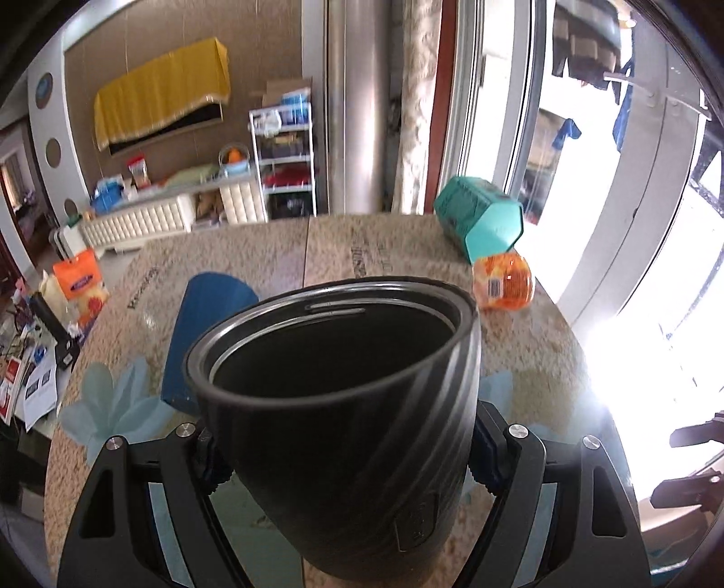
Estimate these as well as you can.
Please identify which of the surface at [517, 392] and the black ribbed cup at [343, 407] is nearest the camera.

black ribbed cup at [343, 407]

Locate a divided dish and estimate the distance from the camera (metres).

Not visible

